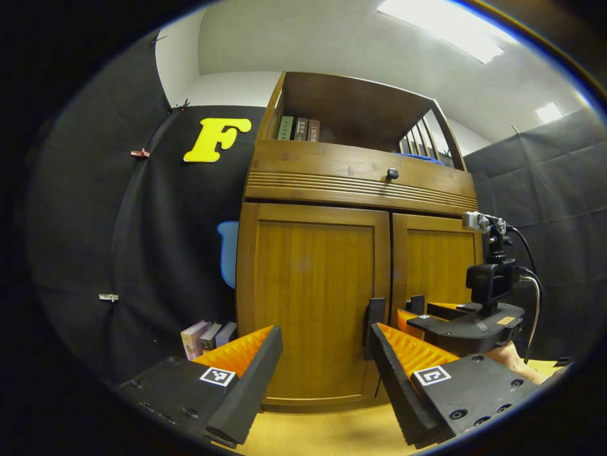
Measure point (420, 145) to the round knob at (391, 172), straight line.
25.0 inches.
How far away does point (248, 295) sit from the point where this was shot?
12.7 inches.
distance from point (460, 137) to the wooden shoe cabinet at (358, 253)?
103.3 inches.
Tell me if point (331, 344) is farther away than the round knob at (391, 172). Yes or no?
No.
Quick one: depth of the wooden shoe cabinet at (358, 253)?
14.1 inches.
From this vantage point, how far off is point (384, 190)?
15.1 inches.
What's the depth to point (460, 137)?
67.0 inches.
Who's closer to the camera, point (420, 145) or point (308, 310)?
Point (308, 310).
